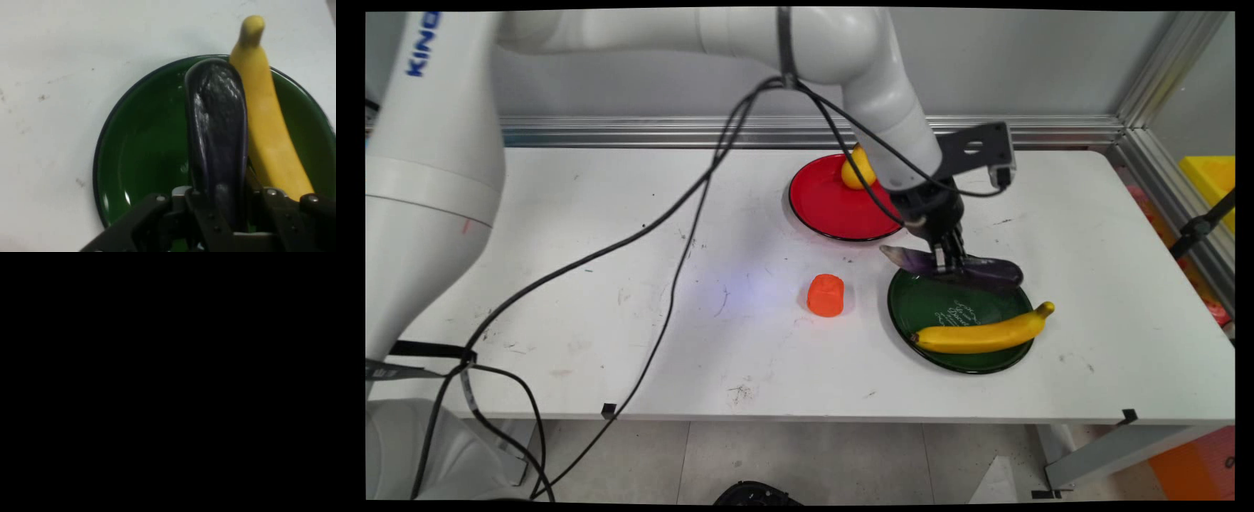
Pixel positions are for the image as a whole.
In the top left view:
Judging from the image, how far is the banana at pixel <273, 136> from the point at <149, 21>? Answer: They're about 19.2 cm apart.
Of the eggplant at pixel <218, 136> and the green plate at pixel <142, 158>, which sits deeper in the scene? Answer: The green plate is further.
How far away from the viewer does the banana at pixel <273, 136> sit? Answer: It's about 27.6 cm away.
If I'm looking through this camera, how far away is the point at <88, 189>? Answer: I'd say 32.0 cm.
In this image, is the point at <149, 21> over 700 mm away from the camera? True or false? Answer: false
